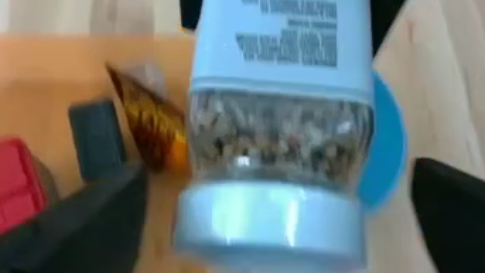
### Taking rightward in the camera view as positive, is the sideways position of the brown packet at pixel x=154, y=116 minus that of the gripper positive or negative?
negative

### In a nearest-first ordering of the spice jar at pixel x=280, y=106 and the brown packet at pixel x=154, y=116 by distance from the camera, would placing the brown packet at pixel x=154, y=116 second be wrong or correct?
correct

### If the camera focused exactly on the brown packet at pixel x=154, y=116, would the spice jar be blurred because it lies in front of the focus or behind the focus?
in front of the focus

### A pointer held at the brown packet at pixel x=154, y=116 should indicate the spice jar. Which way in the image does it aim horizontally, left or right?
right

